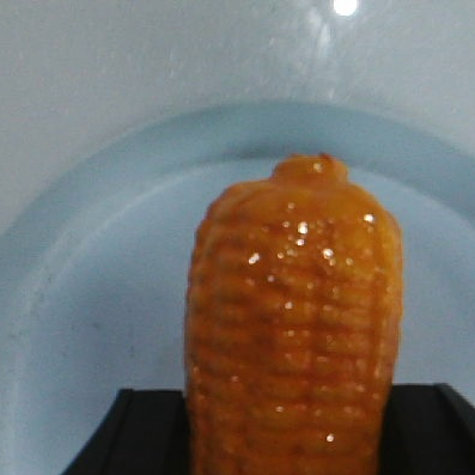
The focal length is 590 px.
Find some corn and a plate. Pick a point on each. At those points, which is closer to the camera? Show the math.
Corn: at (293, 299), depth: about 10.0 cm
Plate: at (69, 314), depth: about 16.7 cm
Compare the depths: 10.0 < 16.7
Closer: corn
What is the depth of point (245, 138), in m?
0.172
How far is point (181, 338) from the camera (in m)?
0.167
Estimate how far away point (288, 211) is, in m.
0.103
